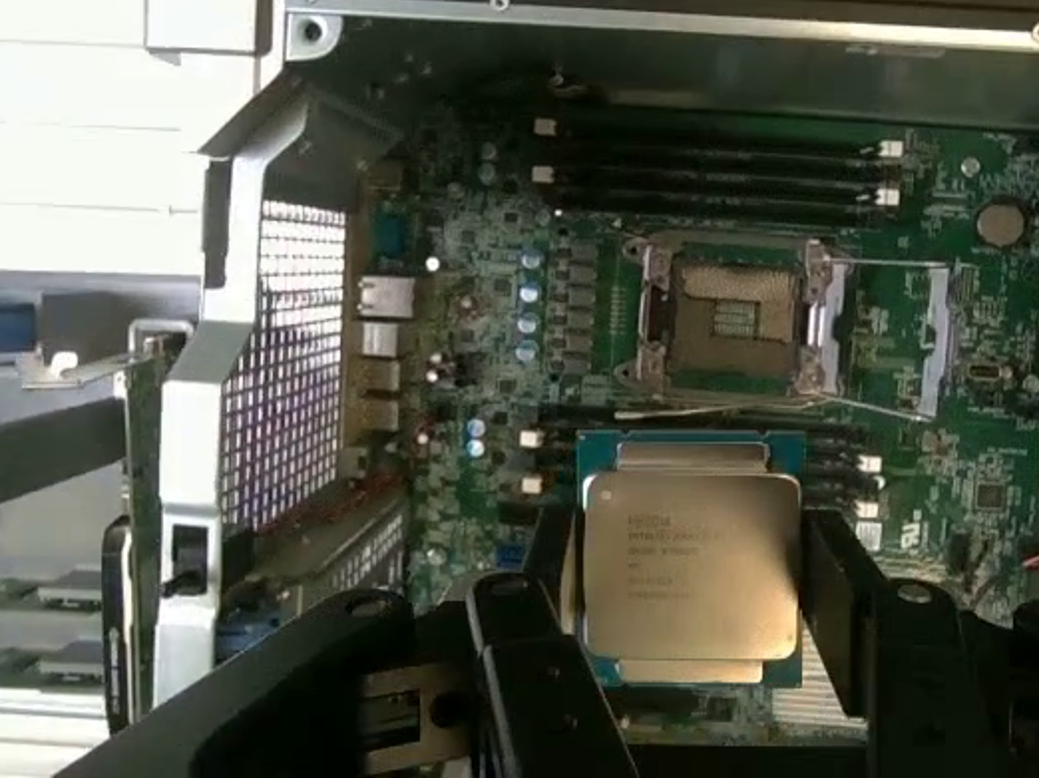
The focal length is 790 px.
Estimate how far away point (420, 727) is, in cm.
9.6
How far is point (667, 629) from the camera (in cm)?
13.5
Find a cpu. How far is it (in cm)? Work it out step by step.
Pixel: (691, 566)
Edge pixels: (684, 682), (686, 431)
Size in the image = √((686 - 684)² + (682 - 431)²) = 251 px
Actual size ≈ 4.3 cm
Depth = focal length × actual size / size in the image = 790 × 4.3 / 251 = 13.5 cm
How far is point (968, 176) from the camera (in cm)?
34.7
